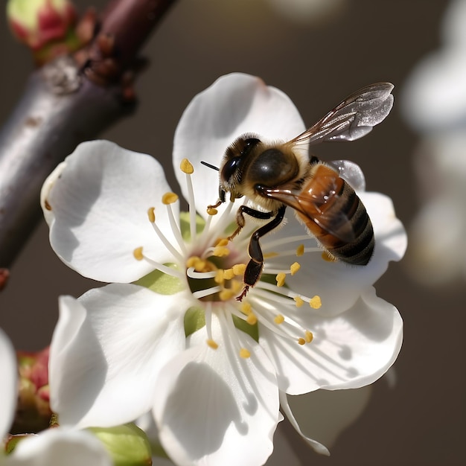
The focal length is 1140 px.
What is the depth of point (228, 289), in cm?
9.6
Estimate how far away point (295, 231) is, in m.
0.097
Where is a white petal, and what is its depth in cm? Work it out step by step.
Pixel: (112, 353)
Endpoints: (60, 423), (155, 294)
Span in pixels = sqrt((155 - 60)**2 + (423 - 294)**2) = 160 px
Actual span ~ 1.2 cm
Distance from the camera = focal length * actual span / span in pixels = 1140 * 1.2 / 160 = 8.6 cm
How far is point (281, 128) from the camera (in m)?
0.097
